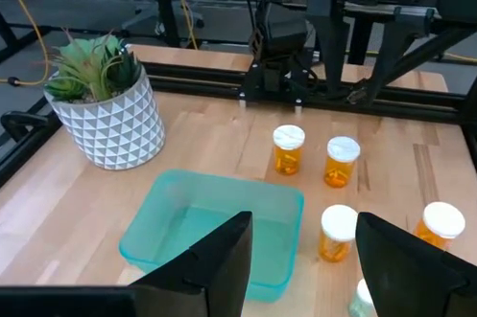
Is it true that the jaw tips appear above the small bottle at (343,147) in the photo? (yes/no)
no
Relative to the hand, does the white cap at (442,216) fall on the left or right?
right
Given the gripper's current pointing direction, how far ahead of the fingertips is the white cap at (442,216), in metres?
0.226
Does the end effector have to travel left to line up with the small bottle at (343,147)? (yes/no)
no
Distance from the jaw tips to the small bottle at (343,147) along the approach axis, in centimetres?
32.6
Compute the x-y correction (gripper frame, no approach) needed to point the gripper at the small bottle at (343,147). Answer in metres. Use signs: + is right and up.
0.082, -0.054
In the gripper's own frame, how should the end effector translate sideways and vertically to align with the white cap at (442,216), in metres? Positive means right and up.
0.183, -0.112
